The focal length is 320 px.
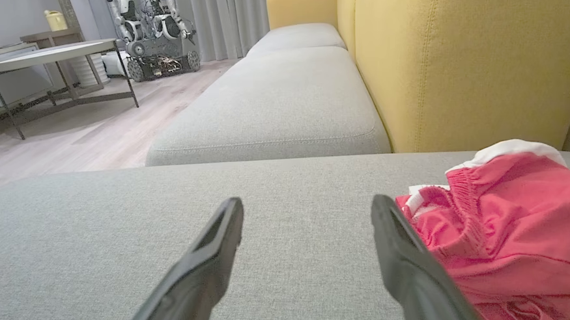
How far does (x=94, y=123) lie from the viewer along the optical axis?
2162mm

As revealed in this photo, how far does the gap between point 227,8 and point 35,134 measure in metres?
2.32

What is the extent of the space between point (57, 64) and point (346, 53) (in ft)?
7.67

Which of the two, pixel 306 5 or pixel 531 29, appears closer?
pixel 531 29

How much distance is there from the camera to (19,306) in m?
0.30

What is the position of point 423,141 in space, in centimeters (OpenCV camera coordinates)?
(26.8, -3.6, 61.2)

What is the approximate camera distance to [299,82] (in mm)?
947

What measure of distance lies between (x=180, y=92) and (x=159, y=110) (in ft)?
1.54

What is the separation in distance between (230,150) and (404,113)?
366mm

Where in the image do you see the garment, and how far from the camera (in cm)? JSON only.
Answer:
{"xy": [543, 258], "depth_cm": 18.5}

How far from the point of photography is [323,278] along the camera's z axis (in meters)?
0.28

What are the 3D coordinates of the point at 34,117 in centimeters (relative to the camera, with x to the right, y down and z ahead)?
(-186.9, -31.6, 247.9)

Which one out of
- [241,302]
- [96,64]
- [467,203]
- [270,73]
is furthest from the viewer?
[96,64]

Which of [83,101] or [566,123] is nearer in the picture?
[566,123]

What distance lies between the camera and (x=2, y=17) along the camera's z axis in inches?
101.84

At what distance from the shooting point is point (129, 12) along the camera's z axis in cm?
343.1

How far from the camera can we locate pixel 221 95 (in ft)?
3.09

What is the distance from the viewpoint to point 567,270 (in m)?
0.18

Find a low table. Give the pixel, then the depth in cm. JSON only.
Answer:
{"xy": [55, 53], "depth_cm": 198.2}
